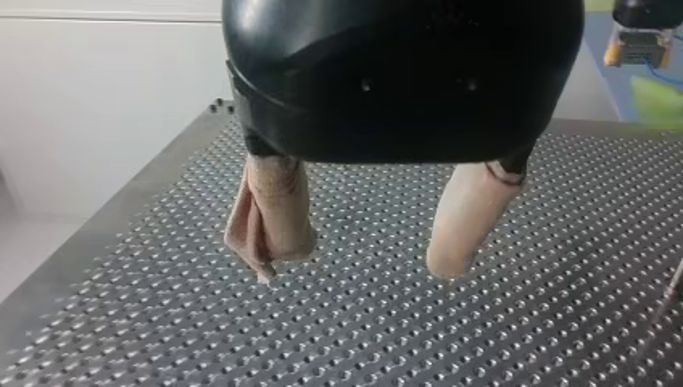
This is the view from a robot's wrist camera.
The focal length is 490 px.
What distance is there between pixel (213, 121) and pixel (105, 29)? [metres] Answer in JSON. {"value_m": 0.722}
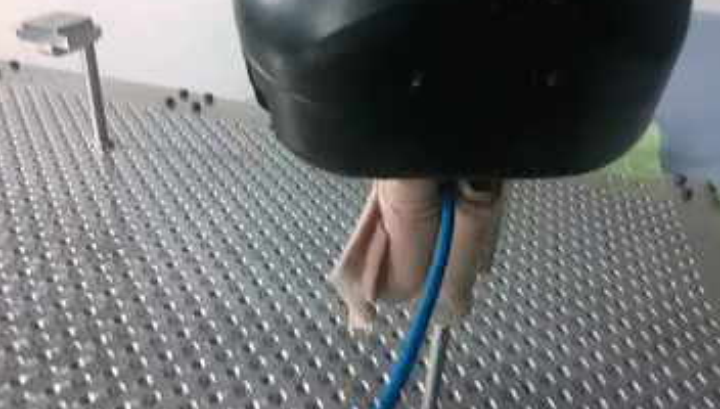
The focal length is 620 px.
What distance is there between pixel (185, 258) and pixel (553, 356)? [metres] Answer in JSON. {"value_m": 0.252}
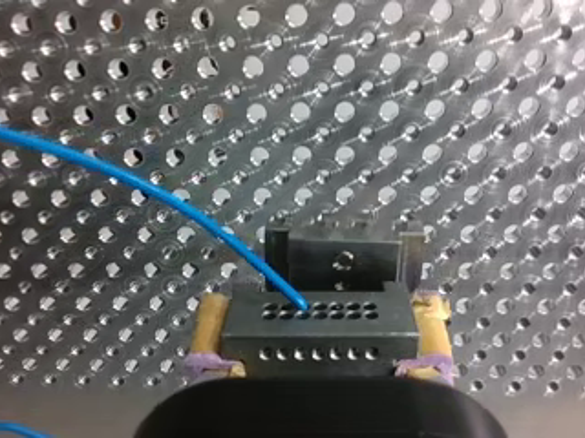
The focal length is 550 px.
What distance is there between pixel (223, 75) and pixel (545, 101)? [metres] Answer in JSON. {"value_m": 0.142}
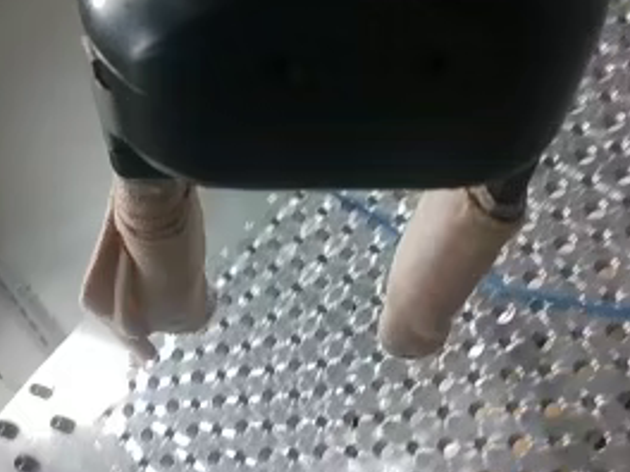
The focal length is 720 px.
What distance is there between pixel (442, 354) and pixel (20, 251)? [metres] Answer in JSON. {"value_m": 1.368}
